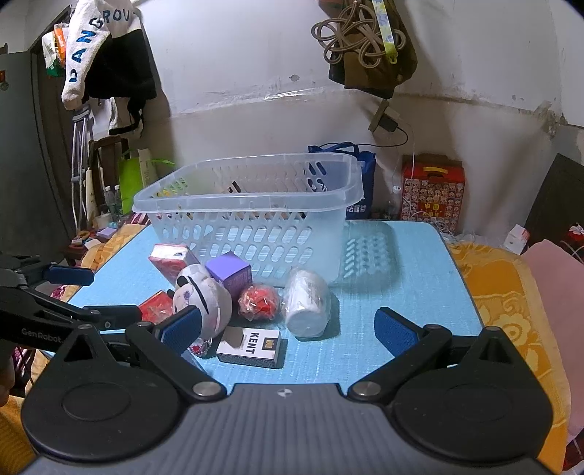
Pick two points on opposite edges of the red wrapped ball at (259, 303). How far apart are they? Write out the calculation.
True span ≈ 3.9 cm
Edges: (259, 284), (259, 320)
Span in the image = 320 - 284 = 36 px
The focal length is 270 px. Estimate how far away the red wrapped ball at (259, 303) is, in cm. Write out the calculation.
Depth = focal length · true span / span in the image = 270 · 3.9 / 36 = 29.2 cm
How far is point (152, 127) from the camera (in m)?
1.15
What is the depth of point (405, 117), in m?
0.88
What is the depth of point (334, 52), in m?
0.68
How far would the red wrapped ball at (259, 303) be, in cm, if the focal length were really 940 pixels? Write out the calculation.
Depth = focal length · true span / span in the image = 940 · 3.9 / 36 = 101.8 cm
